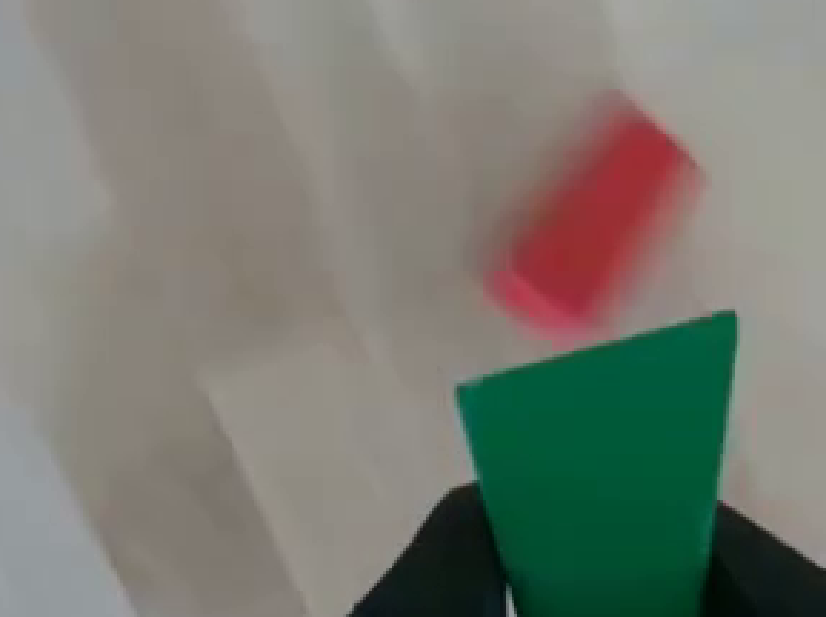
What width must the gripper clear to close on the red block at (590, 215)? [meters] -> 0.034 m
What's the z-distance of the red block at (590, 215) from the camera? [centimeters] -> 25.6 cm
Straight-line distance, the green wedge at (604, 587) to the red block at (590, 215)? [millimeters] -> 184 mm
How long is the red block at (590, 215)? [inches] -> 2.6 in
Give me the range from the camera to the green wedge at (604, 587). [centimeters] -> 8.4 cm
